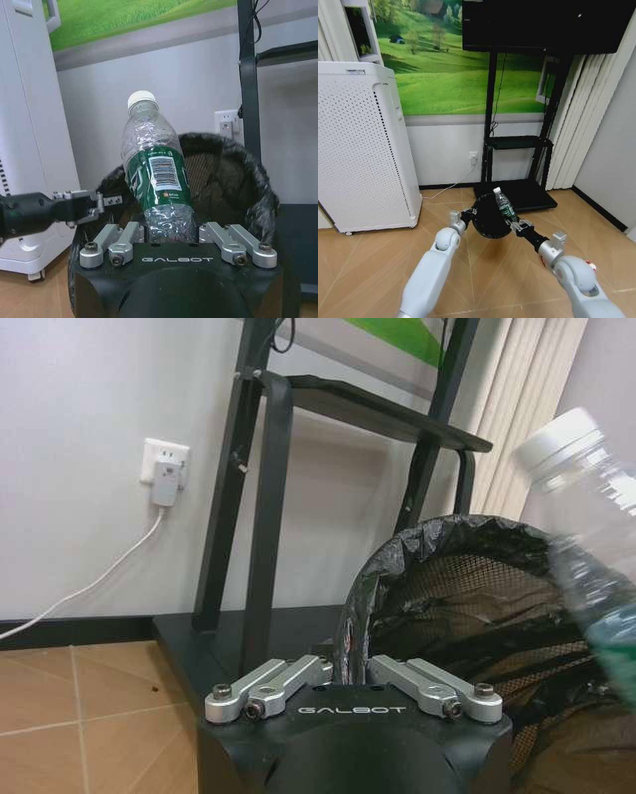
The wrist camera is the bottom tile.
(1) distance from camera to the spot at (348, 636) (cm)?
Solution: The camera is 19.4 centimetres from the spot at (348, 636).
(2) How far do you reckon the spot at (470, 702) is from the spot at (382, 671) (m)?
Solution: Just about 0.048 metres.
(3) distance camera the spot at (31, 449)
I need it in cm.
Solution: Its depth is about 64.9 centimetres.
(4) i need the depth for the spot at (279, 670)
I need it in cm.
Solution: Approximately 16.5 centimetres.
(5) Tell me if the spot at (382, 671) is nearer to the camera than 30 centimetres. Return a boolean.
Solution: True
